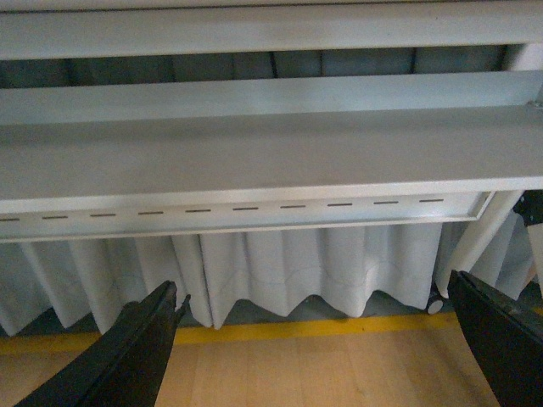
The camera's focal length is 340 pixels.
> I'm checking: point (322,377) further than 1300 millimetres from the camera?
No
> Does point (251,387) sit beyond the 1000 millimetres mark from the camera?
No
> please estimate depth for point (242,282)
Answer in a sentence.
The distance between the lens and point (242,282) is 802 millimetres.
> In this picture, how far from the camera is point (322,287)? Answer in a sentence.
From the viewpoint of this photo, point (322,287) is 803 millimetres away.
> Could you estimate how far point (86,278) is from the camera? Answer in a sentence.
From where the picture was taken, point (86,278) is about 756 millimetres away.
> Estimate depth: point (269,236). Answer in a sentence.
The depth of point (269,236) is 742 millimetres.
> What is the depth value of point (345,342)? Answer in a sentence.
Point (345,342) appears at a camera distance of 806 millimetres.
